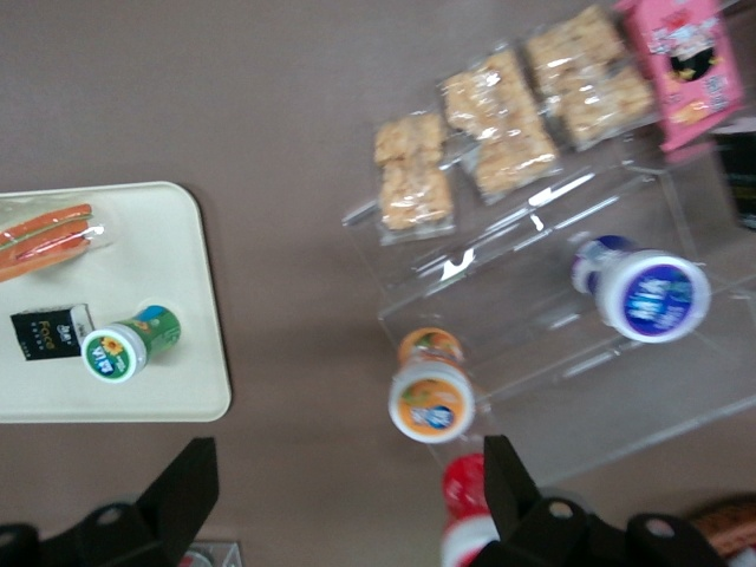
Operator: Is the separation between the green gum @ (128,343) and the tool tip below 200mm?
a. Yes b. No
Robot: b. No
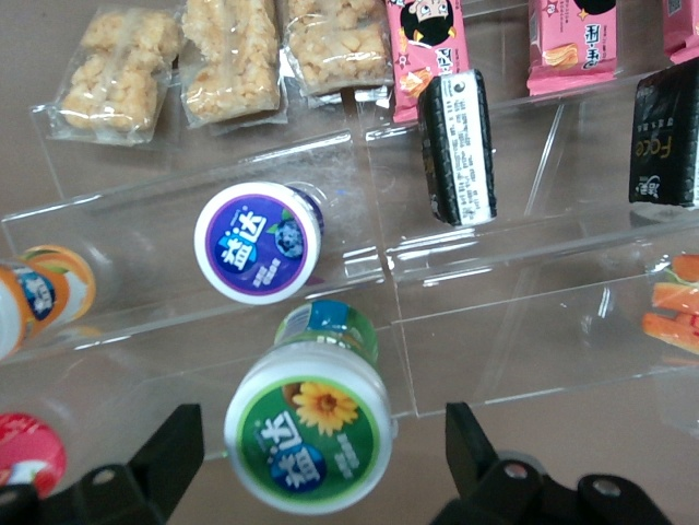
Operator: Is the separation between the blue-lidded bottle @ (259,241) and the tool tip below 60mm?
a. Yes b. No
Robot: b. No
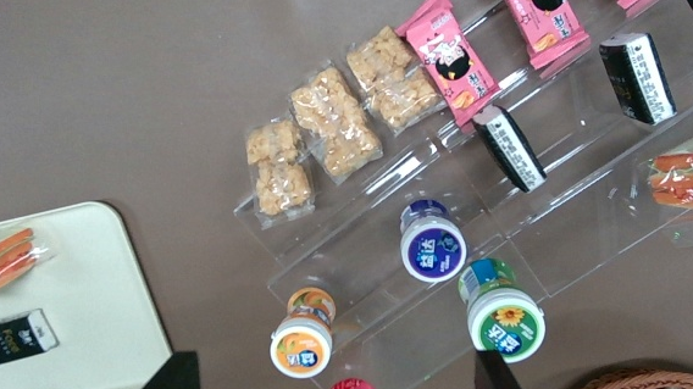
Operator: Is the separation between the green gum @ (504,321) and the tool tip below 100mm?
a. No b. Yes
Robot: a. No
